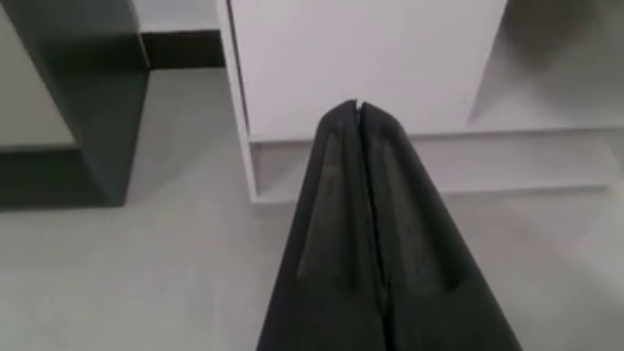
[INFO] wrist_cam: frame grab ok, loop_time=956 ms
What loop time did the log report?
956 ms
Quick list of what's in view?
Two gripper fingers, a white cabinet, a dark piece of furniture at the left and a light floor.
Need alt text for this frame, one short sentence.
A closed gripper points across a pale floor toward low furniture.
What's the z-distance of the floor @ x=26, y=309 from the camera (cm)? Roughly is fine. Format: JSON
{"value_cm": 59}
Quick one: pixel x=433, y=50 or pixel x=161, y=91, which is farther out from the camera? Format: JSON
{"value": "pixel x=161, y=91"}
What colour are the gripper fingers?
Black
